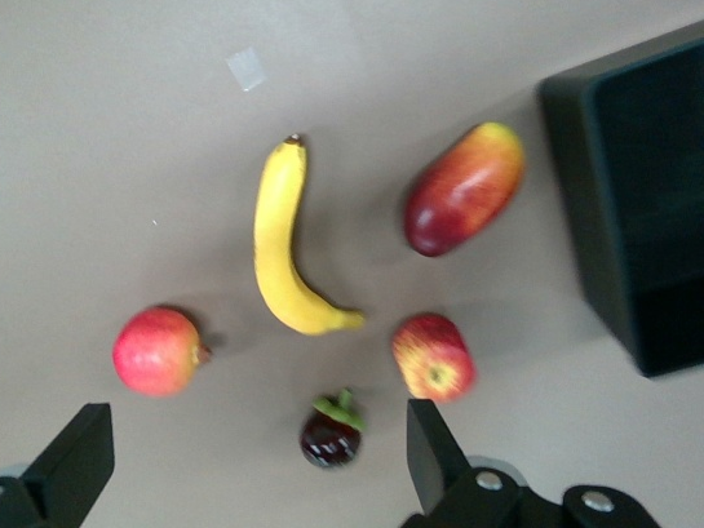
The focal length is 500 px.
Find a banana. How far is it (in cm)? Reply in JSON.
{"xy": [287, 248], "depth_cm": 43.9}
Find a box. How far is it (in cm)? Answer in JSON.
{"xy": [640, 204], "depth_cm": 44.0}
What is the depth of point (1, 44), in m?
0.414
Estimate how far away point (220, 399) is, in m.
0.522
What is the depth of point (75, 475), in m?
0.124
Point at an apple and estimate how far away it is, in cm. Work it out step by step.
Position in the image: (434, 355)
Opposite edges: (414, 316), (452, 400)
Size in pixels = sqrt((452 - 414)^2 + (400 - 316)^2) = 92 px
True size: about 7.8 cm
Depth = focal length * true size / size in pixels = 500 * 7.8 / 92 = 42.4 cm
